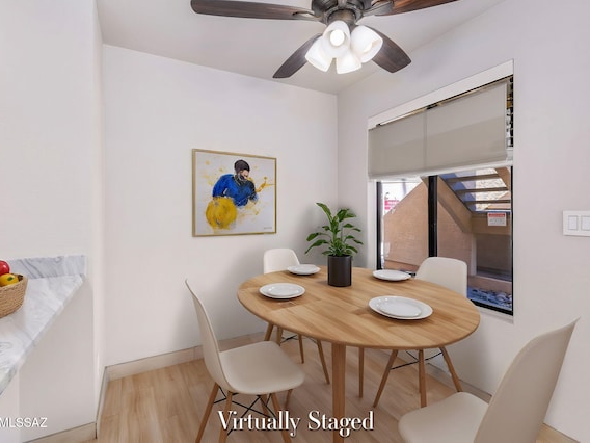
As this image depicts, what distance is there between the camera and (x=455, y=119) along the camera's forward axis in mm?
2111

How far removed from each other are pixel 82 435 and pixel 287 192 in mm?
2366

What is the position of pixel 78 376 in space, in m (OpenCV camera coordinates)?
(-1.20, 0.86, 1.54)

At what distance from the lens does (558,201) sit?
161 cm

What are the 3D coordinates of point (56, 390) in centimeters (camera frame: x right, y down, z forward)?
(-129, 91, 149)

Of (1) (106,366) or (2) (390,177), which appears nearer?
(1) (106,366)

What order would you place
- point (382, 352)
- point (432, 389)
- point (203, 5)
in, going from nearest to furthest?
1. point (203, 5)
2. point (432, 389)
3. point (382, 352)

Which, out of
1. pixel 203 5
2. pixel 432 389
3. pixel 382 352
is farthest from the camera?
pixel 382 352

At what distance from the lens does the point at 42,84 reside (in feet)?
4.83

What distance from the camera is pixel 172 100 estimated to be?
2417mm

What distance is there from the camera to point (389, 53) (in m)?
1.77

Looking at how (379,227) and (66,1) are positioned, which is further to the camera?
(379,227)

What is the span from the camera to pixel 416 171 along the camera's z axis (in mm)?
2430

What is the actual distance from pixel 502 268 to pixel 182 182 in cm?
262

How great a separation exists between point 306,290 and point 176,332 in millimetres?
1481

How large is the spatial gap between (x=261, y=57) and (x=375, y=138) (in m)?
1.30

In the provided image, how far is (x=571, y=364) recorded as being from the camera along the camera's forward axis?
1.56 m

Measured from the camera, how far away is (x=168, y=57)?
239 centimetres

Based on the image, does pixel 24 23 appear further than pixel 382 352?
No

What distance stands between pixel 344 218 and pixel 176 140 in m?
1.83

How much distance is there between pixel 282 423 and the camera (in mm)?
1304

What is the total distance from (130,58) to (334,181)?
2264mm

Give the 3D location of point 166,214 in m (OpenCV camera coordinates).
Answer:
(-1.11, -0.06, 2.41)
